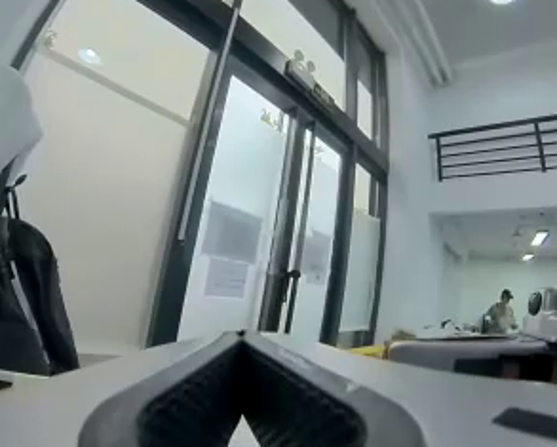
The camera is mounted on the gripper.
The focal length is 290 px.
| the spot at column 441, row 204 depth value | 13.1 ft |
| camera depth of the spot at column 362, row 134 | 9.4 ft |
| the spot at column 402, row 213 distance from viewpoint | 10.9 ft |
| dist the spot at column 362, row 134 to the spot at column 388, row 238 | 4.1 ft |
